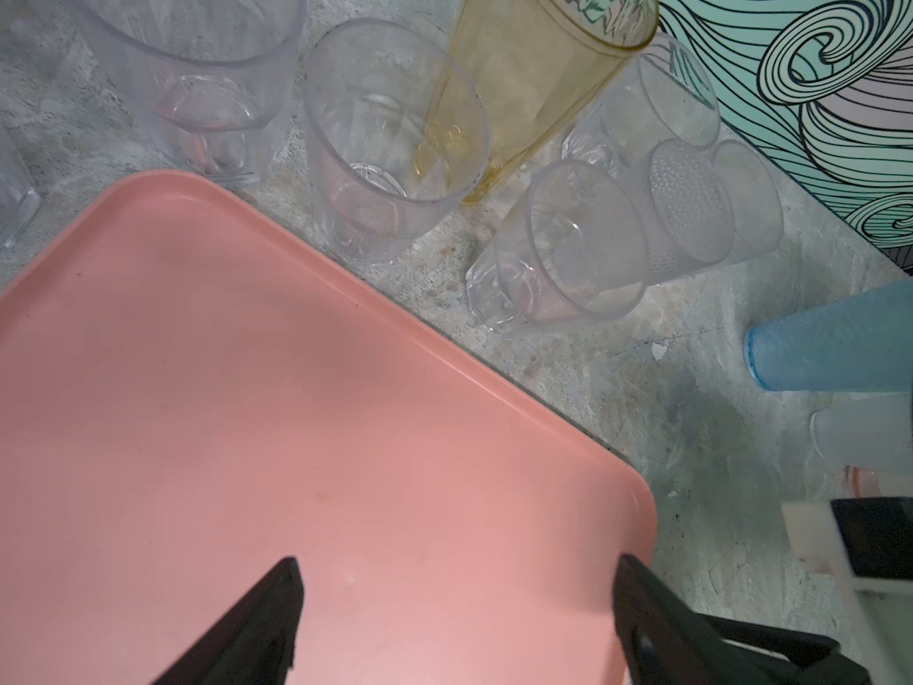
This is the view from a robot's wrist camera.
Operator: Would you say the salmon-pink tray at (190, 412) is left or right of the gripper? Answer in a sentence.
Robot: For alignment with the salmon-pink tray at (190, 412), the direction of travel is left.
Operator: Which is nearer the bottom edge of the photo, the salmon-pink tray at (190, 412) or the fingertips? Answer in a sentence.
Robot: The fingertips are closer to the bottom edge than the salmon-pink tray at (190, 412).
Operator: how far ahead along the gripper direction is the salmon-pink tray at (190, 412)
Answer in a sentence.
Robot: The fingertips would draw level with the salmon-pink tray at (190, 412) after a forward move of 93 mm.
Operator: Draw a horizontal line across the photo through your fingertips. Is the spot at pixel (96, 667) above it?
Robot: No.
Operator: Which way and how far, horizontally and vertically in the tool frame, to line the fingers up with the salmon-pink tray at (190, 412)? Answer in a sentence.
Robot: In the tool frame, pointing the fingers straight at the salmon-pink tray at (190, 412) calls for a shift of 132 mm left and 23 mm down.
